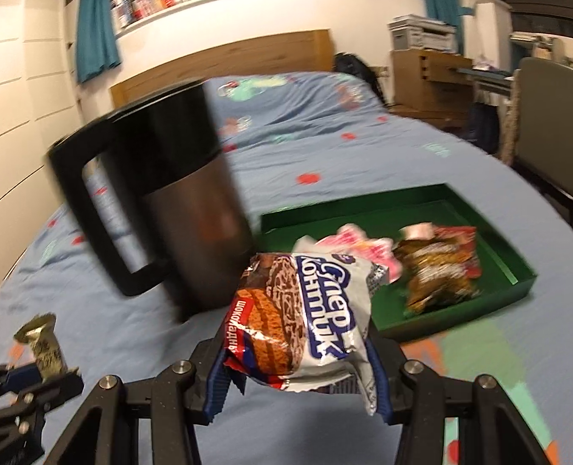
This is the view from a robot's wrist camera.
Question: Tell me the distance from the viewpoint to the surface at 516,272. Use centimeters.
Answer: I'd estimate 21.6 cm.

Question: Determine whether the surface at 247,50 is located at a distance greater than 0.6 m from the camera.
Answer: Yes.

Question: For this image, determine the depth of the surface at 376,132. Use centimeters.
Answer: That's 72.0 cm.

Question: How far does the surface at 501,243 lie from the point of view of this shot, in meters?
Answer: Its depth is about 0.243 m.

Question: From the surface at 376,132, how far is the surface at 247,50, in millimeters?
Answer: The distance is about 1237 mm.

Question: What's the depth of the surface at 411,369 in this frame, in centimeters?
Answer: Approximately 6.7 cm.

